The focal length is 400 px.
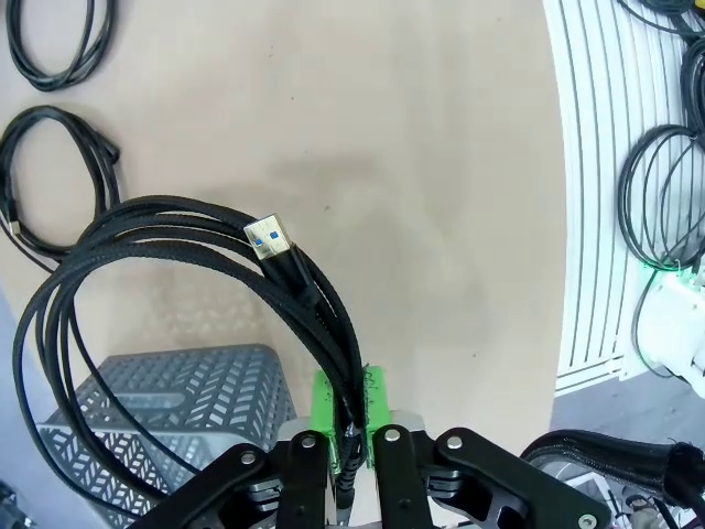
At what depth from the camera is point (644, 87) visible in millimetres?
402

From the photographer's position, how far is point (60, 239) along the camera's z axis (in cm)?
31.2

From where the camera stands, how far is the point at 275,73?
10.71 inches

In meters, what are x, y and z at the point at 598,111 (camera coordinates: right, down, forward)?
(0.320, -0.204, 0.419)

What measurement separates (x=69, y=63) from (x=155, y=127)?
0.114 meters

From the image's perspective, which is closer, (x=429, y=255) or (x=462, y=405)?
(x=429, y=255)

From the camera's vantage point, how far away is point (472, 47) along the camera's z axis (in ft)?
0.877

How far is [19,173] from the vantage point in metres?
0.285

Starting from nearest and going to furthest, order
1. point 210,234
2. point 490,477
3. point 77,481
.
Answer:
point 490,477 < point 210,234 < point 77,481

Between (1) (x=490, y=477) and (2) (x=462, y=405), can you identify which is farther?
(2) (x=462, y=405)

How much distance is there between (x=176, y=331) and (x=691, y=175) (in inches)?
28.78

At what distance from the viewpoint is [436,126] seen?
29.1 cm

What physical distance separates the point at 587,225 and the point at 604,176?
0.071 m

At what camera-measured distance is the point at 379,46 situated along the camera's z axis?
0.876 feet

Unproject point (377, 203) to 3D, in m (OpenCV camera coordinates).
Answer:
(0.020, -0.052, 0.313)

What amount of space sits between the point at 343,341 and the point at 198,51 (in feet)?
0.849

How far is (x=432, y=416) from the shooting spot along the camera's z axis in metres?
0.397

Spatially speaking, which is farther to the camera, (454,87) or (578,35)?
(578,35)

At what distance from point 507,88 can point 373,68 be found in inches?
4.24

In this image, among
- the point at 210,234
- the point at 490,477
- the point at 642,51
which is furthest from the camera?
the point at 642,51

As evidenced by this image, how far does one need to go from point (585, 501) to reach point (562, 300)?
323mm

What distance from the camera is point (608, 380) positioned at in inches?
23.28

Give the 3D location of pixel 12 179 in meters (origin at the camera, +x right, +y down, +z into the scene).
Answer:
(-0.337, -0.090, 0.286)
